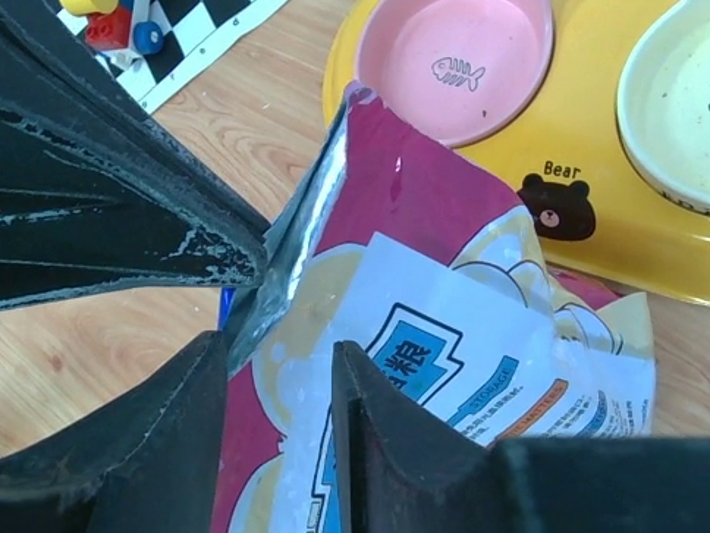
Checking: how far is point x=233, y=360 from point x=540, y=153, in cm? 28.3 cm
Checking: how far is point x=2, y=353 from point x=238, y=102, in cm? 33.8 cm
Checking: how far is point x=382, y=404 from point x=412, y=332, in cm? 8.6 cm
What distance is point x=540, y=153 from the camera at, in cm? 38.5 cm
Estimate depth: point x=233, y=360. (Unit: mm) 156 mm
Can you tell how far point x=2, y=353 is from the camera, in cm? 58.5 cm
